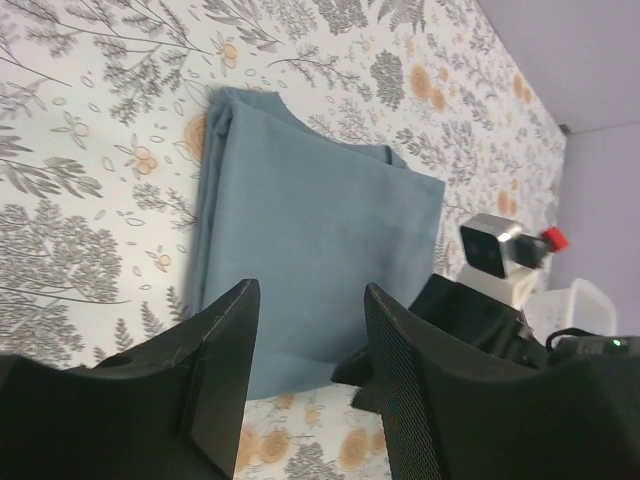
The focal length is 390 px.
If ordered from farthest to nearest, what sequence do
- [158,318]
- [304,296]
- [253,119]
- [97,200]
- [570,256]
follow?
1. [570,256]
2. [304,296]
3. [253,119]
4. [158,318]
5. [97,200]

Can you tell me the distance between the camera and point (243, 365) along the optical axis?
0.12m

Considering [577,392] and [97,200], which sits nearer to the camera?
[577,392]

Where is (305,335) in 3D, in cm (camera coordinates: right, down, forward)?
(-0.5, 7.4, 31.8)

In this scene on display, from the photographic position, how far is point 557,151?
77.5cm

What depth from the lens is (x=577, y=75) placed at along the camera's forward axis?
2.208 feet

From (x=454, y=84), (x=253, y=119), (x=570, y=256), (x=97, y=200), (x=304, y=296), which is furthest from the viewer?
(x=570, y=256)

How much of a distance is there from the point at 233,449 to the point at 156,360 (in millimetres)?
50

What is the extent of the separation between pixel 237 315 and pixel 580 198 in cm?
89.5

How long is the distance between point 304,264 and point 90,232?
6.12 inches

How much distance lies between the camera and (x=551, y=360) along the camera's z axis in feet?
0.98

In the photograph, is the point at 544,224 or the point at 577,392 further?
the point at 544,224

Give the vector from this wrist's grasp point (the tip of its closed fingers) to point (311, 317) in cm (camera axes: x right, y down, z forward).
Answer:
(0.1, 4.3, 17.3)

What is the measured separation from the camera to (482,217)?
0.31 metres

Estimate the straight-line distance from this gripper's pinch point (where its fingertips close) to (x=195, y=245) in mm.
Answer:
155

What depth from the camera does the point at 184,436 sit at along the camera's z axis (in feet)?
0.22

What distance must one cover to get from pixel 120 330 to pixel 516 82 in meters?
0.68

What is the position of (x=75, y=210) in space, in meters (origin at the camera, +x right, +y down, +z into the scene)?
(-0.140, -0.020, 0.230)

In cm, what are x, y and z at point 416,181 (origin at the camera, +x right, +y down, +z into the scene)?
(11.1, -6.6, 41.8)

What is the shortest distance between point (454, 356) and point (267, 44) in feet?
1.01

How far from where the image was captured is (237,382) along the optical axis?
11.2 cm

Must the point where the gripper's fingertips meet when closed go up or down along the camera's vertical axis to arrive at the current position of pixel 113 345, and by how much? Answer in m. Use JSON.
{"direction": "down", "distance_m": 0.046}

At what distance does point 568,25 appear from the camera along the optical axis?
58.3 cm

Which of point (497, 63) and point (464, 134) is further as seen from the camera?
point (497, 63)

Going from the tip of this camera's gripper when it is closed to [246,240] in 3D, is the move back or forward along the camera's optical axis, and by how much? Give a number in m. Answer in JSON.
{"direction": "forward", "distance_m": 0.136}

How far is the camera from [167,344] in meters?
0.09

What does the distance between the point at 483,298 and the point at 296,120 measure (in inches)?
8.13
